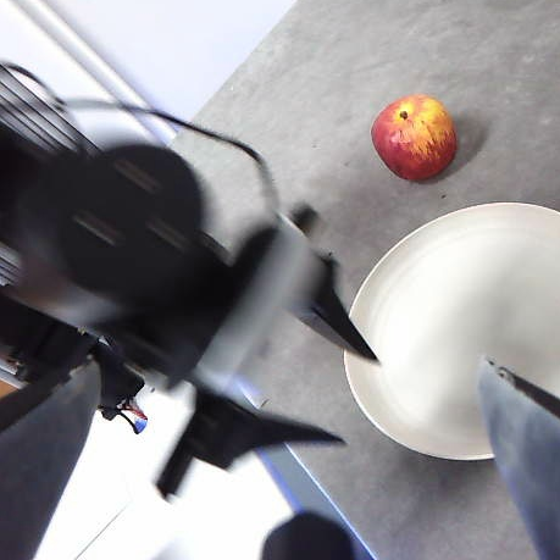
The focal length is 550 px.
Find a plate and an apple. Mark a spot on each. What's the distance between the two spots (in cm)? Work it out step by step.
Plate: pixel (509, 282), depth: about 41.3 cm
Apple: pixel (415, 138), depth: about 47.9 cm
Difference in the image plane: about 13.6 cm
Depth difference = 47.9 - 41.3 = 6.6 cm
Total distance = sqrt(difference in the image plane^2 + depth difference^2) = sqrt(13.6^2 + 6.6^2) = 15.1 cm
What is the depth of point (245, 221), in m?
0.661
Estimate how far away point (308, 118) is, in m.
0.705
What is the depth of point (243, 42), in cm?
152.4
